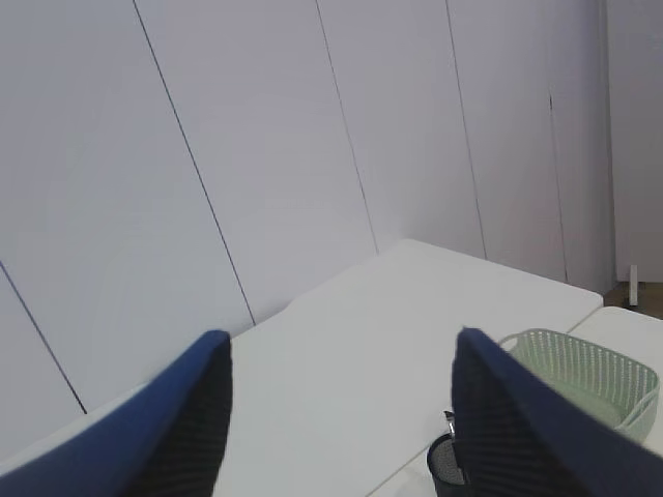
(1) Compare the depth of the basket @ (581, 368) and point (418, 106). Which is farther?
Solution: point (418, 106)
(2) Work out how far point (246, 126) is from the camera's viewpoint. (in inches) Digits only.
Solution: 44.2
(3) Estimate how far from the lens point (178, 278) is. (in inches) Digits only.
Solution: 44.1
